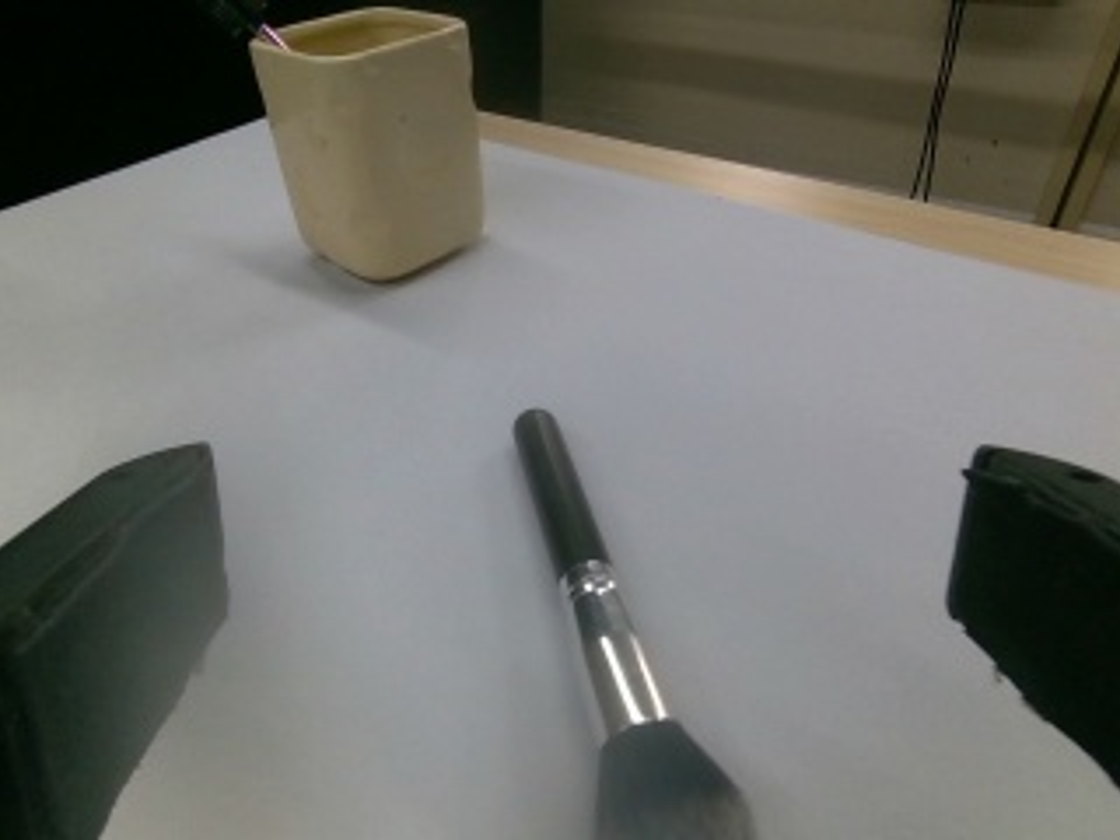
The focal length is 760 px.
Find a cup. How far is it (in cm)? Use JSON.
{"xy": [376, 141], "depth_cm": 33.6}
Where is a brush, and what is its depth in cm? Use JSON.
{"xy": [589, 579], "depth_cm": 20.9}
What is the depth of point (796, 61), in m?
1.35
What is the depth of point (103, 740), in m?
0.07
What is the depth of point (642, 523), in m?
0.24
